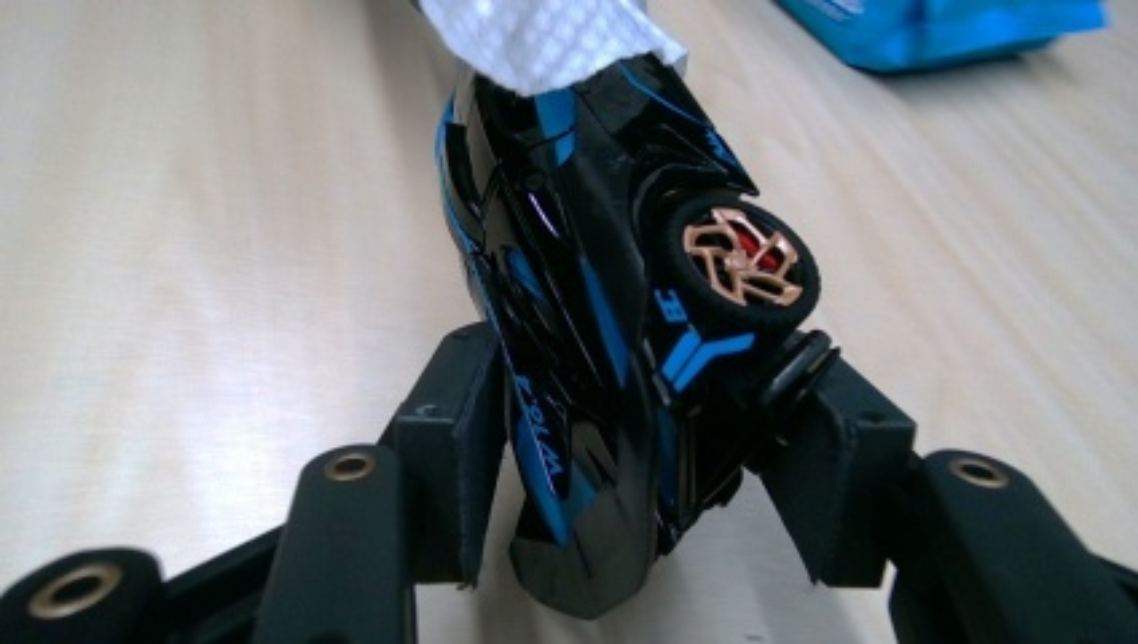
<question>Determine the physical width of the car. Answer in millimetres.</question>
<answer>45 millimetres</answer>
